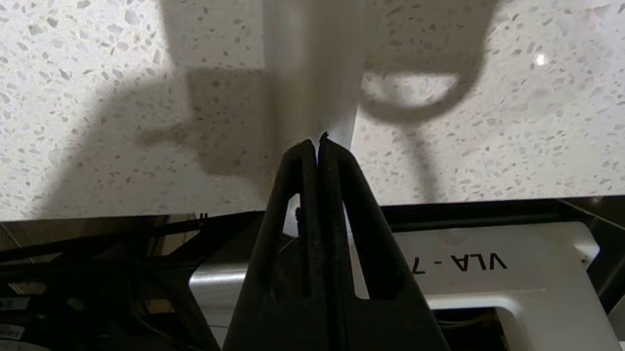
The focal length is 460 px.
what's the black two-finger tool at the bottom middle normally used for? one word Gripping
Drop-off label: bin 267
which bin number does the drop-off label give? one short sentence The label says bin 267.
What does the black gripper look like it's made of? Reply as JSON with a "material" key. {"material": "plastic"}
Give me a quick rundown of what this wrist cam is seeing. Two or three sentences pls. A black two-finger gripper points at a pale speckled surface, with its tips at the end of a slim whitish translucent item. Shadows fall across the surface on both sides. Below the surface edge there's dark equipment and a white part with printed lettering.
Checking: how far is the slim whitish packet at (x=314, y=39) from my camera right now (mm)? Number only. 158
